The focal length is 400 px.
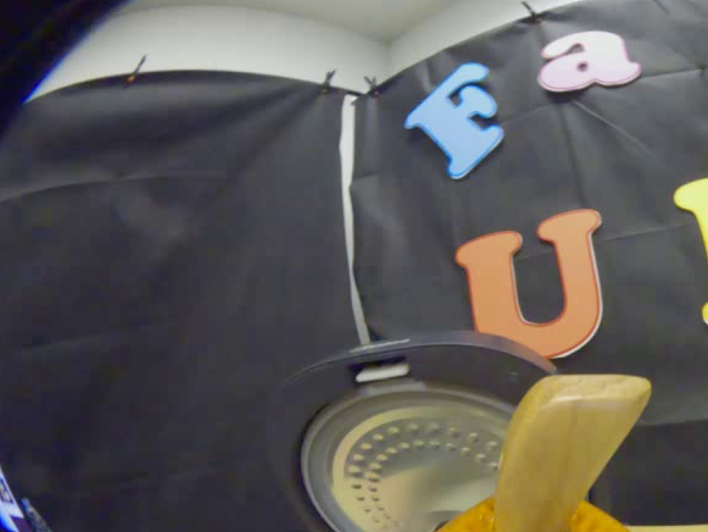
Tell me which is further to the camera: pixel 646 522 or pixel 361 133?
pixel 361 133

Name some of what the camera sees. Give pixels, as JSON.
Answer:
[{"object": "cooker lid", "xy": [403, 469]}]

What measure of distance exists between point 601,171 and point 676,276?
0.886 ft

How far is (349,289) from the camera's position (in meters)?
0.93

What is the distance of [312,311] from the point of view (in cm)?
87.5

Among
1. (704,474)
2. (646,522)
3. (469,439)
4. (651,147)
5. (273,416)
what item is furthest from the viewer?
(651,147)

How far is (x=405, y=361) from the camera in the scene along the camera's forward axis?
0.552 ft

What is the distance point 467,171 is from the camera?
0.83m

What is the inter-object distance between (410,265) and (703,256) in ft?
1.97

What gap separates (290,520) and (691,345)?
1.01m

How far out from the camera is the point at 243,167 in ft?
3.56

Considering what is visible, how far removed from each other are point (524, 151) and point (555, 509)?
2.646ft

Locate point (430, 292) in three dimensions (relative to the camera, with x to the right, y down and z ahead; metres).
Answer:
(0.164, 0.064, 0.820)

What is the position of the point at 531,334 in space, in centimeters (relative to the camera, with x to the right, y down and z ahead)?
(31.5, 13.7, 63.1)

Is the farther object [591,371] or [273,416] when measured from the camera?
[591,371]

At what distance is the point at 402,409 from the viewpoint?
0.597 ft

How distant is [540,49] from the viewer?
0.76 meters

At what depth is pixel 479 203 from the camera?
2.594ft
